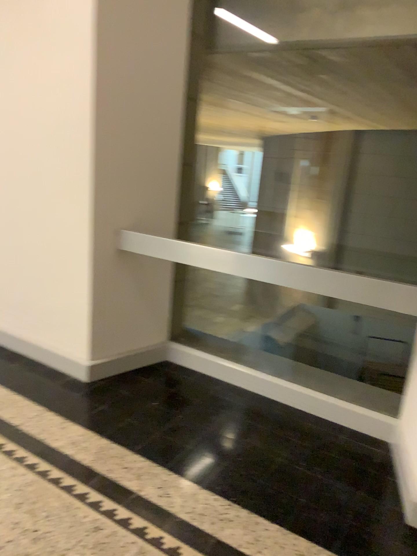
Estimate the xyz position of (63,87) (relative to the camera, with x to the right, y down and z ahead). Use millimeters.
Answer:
(-823, -1065, 2592)

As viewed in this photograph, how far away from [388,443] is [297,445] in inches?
19.3

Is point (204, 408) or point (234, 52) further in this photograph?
point (234, 52)

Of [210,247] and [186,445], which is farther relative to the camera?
[210,247]

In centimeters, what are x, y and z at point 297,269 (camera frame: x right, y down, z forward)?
(43, -3, 223)

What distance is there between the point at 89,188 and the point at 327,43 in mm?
1760

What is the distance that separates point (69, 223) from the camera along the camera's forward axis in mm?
2758

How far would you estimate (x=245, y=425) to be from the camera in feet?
8.34

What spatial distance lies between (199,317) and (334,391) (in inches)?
48.3

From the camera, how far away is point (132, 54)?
2.59 meters

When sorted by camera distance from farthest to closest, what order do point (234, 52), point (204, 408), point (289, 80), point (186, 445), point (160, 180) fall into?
point (289, 80) → point (234, 52) → point (160, 180) → point (204, 408) → point (186, 445)

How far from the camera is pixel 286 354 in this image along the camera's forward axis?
128 inches

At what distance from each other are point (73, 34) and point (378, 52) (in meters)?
1.94

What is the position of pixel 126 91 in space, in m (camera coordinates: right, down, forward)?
(-0.48, -1.05, 2.62)

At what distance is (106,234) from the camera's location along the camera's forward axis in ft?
9.09

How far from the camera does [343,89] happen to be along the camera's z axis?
4129mm

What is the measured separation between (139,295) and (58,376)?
72 centimetres

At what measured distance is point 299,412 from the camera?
2.70 meters

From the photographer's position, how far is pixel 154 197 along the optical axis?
2928 millimetres

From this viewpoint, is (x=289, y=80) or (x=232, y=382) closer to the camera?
(x=232, y=382)

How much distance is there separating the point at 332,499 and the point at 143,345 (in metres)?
1.58

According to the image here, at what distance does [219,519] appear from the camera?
1882mm

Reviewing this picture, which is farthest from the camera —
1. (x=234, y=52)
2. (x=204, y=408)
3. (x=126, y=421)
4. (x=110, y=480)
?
(x=234, y=52)
